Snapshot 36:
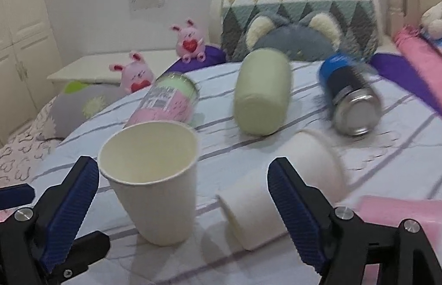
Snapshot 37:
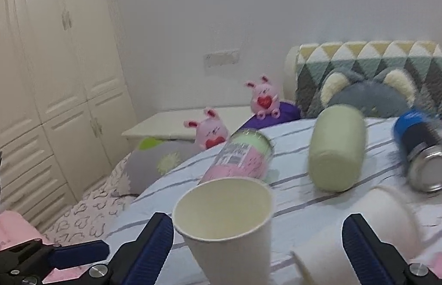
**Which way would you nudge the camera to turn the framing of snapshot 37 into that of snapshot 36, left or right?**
Right

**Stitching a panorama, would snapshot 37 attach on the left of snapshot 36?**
Yes

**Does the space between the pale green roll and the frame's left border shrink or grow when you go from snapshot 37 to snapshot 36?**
Shrink

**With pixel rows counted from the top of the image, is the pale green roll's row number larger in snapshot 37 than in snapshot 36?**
Yes

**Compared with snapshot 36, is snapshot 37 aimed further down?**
No

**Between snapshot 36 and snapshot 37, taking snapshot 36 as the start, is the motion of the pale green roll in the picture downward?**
Yes

